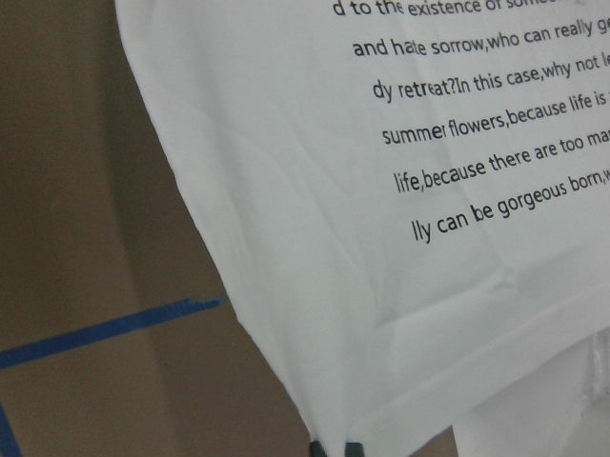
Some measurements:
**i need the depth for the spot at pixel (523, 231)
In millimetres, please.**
233

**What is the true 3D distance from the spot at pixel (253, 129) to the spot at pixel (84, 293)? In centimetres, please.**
14.4

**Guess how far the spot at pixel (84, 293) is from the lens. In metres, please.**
0.252

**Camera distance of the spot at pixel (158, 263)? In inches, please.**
10.1

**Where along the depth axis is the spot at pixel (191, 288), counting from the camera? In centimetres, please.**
26.3

